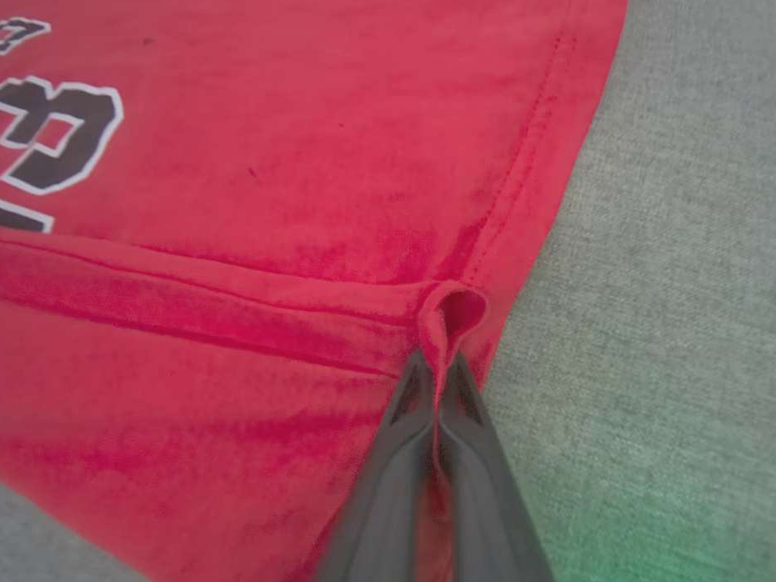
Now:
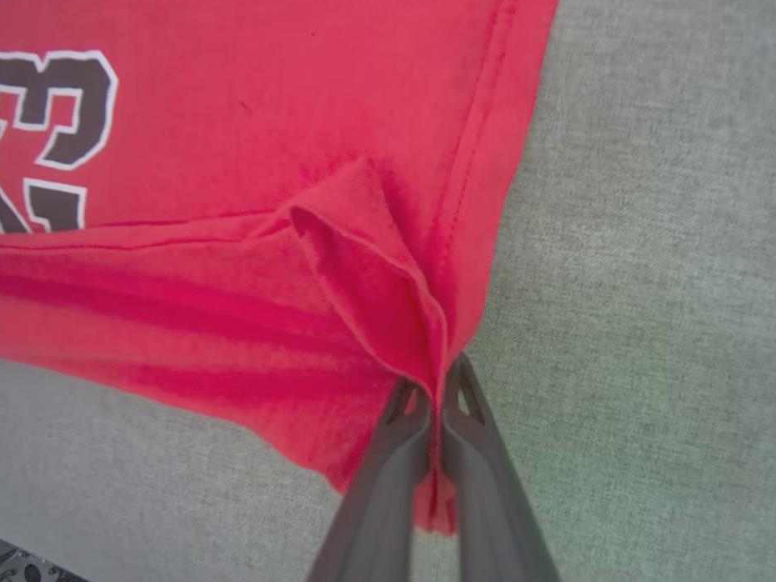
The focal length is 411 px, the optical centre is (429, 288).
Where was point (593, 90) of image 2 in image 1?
[622, 516]
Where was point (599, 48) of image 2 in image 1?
[635, 456]
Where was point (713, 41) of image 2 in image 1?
out of view
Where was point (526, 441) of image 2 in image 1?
out of view
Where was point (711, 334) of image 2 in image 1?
out of view
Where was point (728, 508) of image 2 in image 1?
out of view
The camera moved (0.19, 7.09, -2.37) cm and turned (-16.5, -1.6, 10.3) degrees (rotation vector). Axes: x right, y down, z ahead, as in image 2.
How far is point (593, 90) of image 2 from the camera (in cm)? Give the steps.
In image 1: (622, 516)
Lens distortion: small
Corrected for the turn = (622, 516) rotated by (16.5, 1.6, -10.3) degrees = (642, 347)
Parallax in y = 347 - 90 = 257 px
Pixels from centre = 347 - 288 = 59 px
Depth = (focal length * move down - pixels from centre * move ahead) / parallax = (411 * 7.09 - 59 * (-2.37)) / 257 = (2913.99 - (-139.83)) / 257 = 3053.82 / 257 = 11.9 cm
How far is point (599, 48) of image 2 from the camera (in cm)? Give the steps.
In image 1: (635, 456)
Lens distortion: small
Corrected for the turn = (635, 456) rotated by (16.5, 1.6, -10.3) degrees = (652, 294)
Parallax in y = 294 - 48 = 246 px
Pixels from centre = 294 - 288 = 6 px
Depth = (focal length * move down - pixels from centre * move ahead) / parallax = (411 * 7.09 - 6 * (-2.37)) / 246 = (2913.99 - (-14.22)) / 246 = 2928.21 / 246 = 11.9 cm
